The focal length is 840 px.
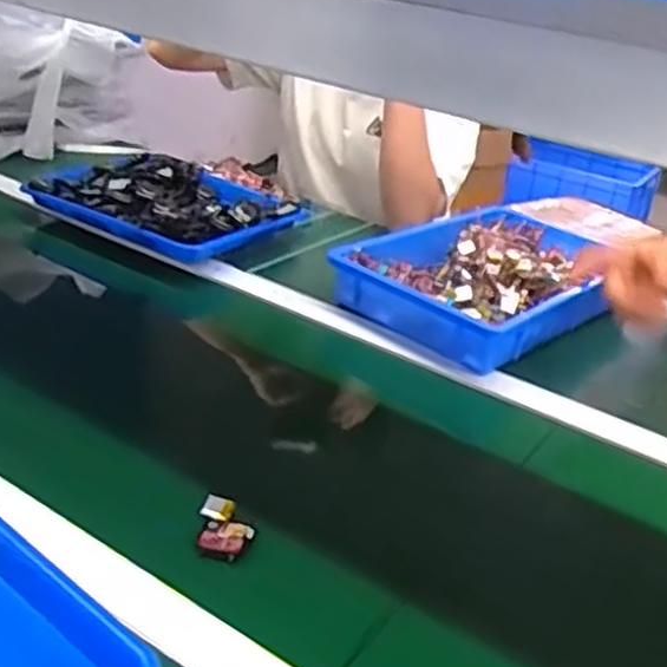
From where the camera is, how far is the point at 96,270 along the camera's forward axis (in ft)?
4.794

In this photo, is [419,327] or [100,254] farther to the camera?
[100,254]

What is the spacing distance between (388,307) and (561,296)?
18.8cm

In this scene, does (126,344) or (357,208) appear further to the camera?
(126,344)

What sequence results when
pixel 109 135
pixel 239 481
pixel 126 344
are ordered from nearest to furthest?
1. pixel 109 135
2. pixel 126 344
3. pixel 239 481

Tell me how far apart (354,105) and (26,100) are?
486 millimetres

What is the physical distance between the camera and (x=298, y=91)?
1.276 metres

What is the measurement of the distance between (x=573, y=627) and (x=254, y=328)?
0.669 m

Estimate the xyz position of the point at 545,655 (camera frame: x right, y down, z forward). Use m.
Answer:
(0.318, 0.482, 1.243)

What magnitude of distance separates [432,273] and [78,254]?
64.5cm

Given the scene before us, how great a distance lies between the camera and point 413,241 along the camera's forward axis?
3.403ft

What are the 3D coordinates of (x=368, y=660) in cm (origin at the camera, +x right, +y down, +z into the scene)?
(2.3, 20.9, 53.4)

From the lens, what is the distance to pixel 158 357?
1.857 m

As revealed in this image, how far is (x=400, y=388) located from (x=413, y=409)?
0.147ft

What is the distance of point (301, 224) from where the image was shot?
3.917ft

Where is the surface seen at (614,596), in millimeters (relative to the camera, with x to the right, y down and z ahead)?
(414, 387, 1219)

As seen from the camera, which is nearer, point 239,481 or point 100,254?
point 100,254

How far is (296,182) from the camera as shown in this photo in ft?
4.437

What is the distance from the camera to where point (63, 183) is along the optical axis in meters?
1.118

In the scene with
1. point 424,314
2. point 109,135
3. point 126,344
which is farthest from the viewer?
point 126,344

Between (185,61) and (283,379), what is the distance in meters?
0.533

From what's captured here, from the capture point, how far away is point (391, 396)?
145.9 cm

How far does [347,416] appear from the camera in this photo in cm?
135.3
